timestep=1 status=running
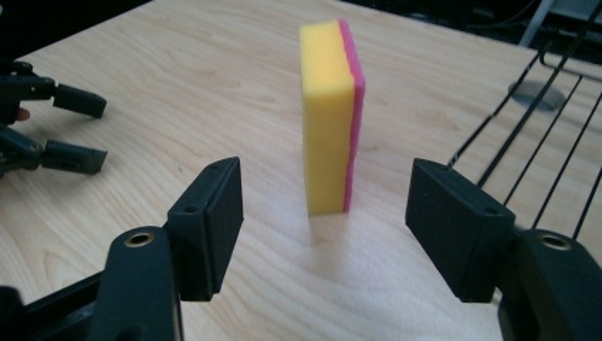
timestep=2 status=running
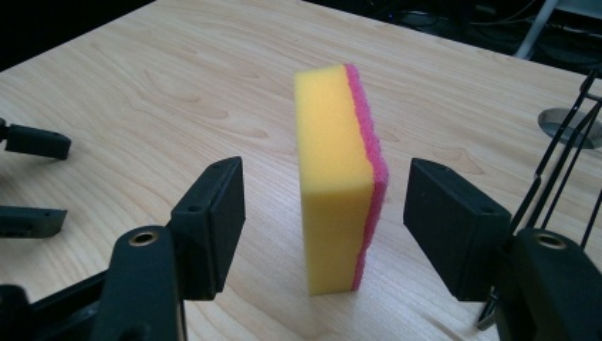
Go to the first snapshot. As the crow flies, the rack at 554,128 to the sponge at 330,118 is 23.7 cm.
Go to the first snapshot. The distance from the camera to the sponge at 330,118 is 15.4 cm.
